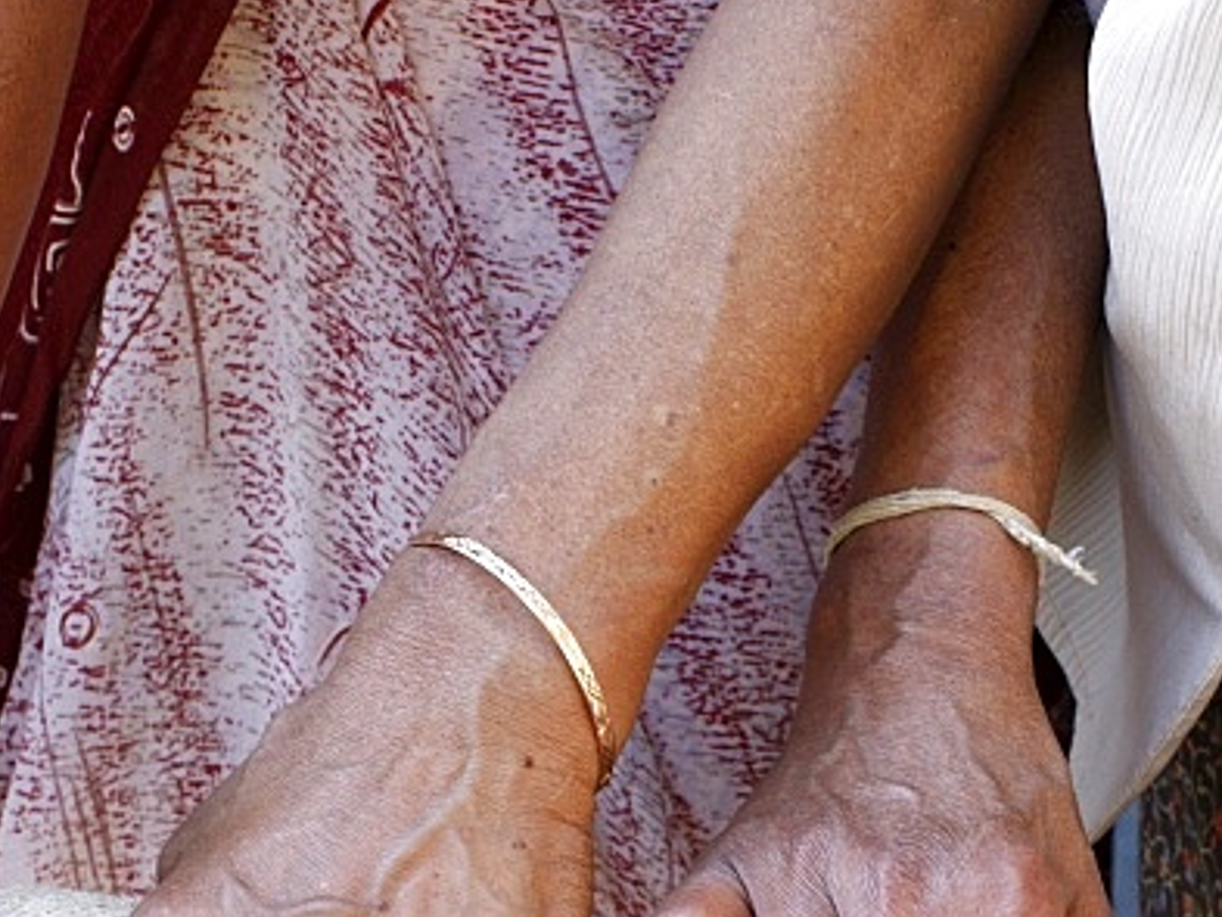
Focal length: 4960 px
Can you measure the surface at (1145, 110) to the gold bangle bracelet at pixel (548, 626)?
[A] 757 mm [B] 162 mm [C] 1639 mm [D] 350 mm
[B] 162 mm
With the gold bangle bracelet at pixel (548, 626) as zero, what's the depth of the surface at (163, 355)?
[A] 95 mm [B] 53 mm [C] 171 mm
[C] 171 mm
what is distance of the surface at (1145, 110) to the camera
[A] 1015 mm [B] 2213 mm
[A] 1015 mm
